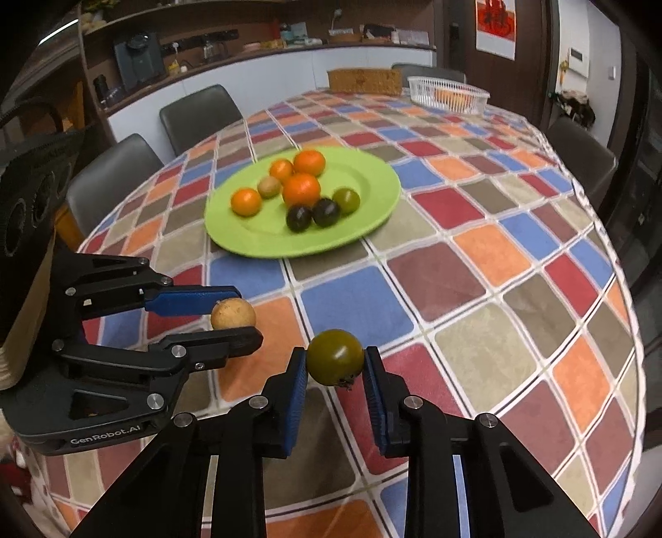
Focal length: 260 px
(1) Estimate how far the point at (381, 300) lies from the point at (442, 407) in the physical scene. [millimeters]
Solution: Around 90 millimeters, point to point.
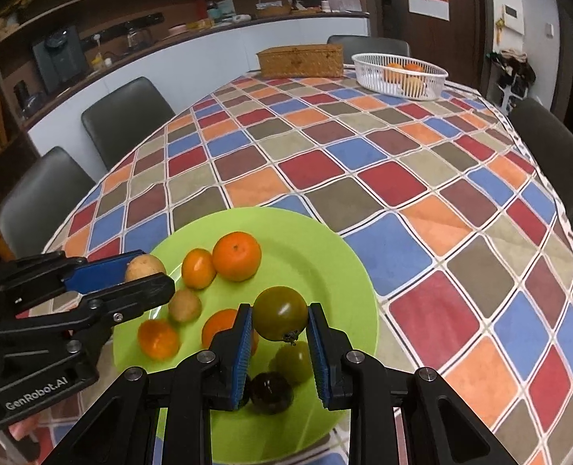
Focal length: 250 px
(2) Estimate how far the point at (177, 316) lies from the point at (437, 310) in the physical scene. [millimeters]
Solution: Around 212 millimeters, point to point.
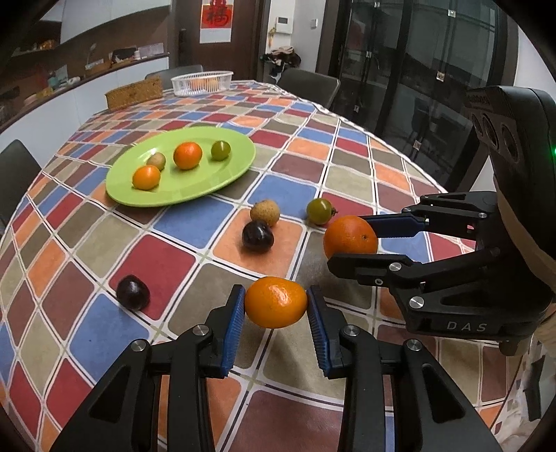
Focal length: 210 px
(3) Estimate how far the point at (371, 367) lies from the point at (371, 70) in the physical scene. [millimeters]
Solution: Around 1821 millimeters, point to point.
